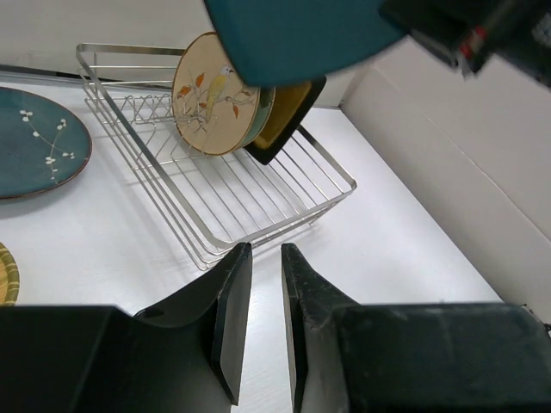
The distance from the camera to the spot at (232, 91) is 542 mm.
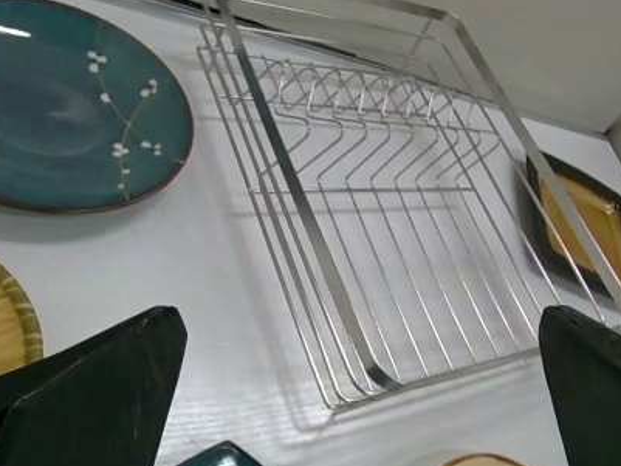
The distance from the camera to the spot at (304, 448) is 430 mm.
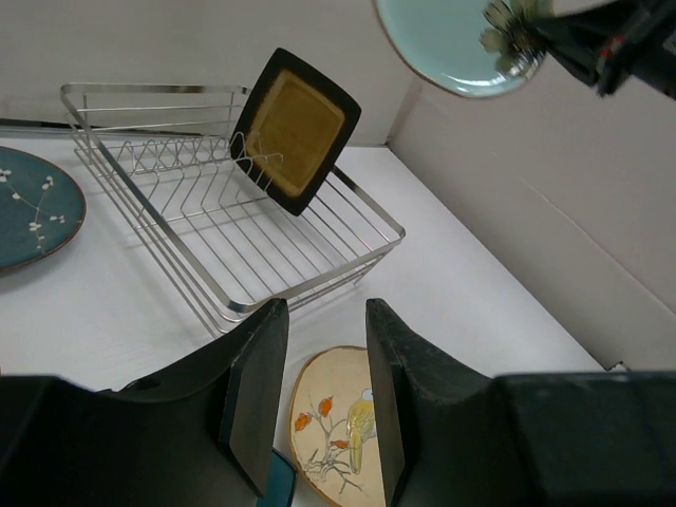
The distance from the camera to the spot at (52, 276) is 446 mm.
